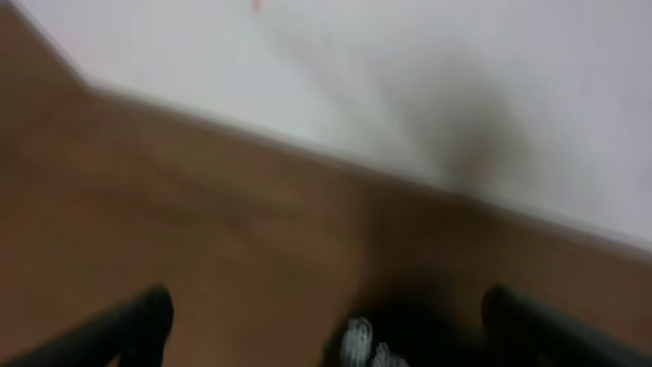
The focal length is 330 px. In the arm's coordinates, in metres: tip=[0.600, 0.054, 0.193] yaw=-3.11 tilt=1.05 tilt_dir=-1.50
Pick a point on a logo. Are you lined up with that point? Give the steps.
Logo: at (363, 345)
Going straight down, the gripper lands at: (344, 366)
Error right in the picture: about 0.016 m
Error up in the picture: about 0.015 m
Picture right, in the arm's axes = (cos(yaw), sin(yaw)) = (cos(-3.11), sin(-3.11)) = (-1.000, -0.032)
Picture up, in the arm's axes = (-sin(yaw), cos(yaw)) = (0.032, -1.000)
Move = error right * picture right + error up * picture up = 0.016 * (-1.000, -0.032) + 0.015 * (0.032, -1.000) = (-0.016, -0.016) m
Target = tip + move = (0.600, 0.054) + (-0.016, -0.016) = (0.584, 0.038) m
Distance to move = sqrt((-0.016)^2 + (-0.016)^2) = 0.023 m
Lined up (within 0.02 m)? 0.023 >= 0.02, so no
